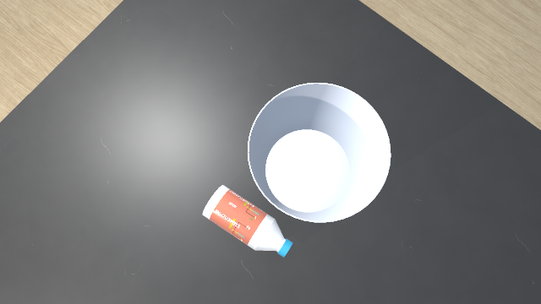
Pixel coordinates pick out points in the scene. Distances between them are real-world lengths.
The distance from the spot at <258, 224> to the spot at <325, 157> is 18.9 centimeters.
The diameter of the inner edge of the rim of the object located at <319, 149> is 20.2 centimeters.
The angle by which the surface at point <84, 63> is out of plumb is 90 degrees.
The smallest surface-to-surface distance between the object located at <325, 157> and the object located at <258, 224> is 2.5 centimeters.
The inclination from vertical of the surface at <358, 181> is 8 degrees.
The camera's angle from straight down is 12 degrees.
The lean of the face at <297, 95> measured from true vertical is 5 degrees.
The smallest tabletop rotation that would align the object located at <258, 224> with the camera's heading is 57 degrees.
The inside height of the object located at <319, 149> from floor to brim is 18.1 centimeters.
